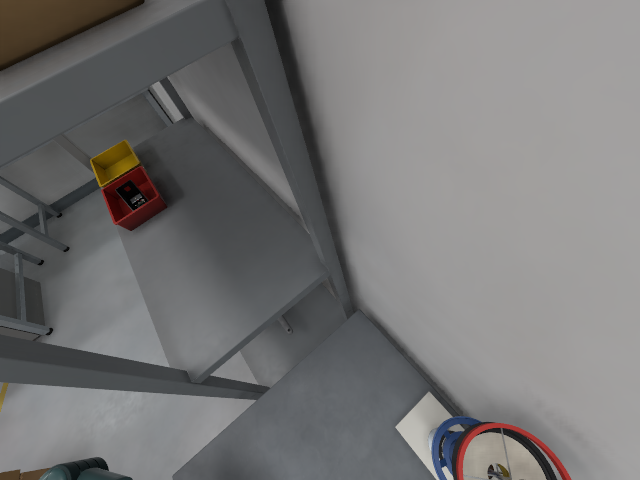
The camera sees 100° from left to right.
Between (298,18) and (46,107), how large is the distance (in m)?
0.19

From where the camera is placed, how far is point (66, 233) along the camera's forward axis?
2.42m

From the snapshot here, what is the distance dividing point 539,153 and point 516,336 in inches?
7.61

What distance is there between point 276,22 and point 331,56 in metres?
0.08

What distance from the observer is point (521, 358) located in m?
0.27

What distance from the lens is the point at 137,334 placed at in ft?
5.74

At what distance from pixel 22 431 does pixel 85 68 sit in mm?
2424

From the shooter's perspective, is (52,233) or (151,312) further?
(52,233)

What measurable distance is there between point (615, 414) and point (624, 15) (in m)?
0.28

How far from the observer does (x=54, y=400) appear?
5.322 ft

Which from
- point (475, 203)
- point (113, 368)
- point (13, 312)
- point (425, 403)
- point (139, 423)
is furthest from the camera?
point (13, 312)

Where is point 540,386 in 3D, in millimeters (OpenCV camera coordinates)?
(225, 150, 275)

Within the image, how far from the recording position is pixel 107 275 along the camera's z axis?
2063 mm

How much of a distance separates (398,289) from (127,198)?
83.3cm

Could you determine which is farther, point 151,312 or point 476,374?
point 151,312

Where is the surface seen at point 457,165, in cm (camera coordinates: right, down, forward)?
(9.3, -5.0, 18.1)

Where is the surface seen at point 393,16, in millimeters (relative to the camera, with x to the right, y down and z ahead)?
(41, -125, 151)

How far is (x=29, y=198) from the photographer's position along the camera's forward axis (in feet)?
7.67

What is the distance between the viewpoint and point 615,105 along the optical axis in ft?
0.34

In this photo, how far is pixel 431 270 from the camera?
306mm

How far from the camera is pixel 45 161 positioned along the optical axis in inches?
91.40

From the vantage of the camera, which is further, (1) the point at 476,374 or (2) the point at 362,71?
(1) the point at 476,374

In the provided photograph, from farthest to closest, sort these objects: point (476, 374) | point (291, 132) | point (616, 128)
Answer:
point (476, 374) → point (291, 132) → point (616, 128)
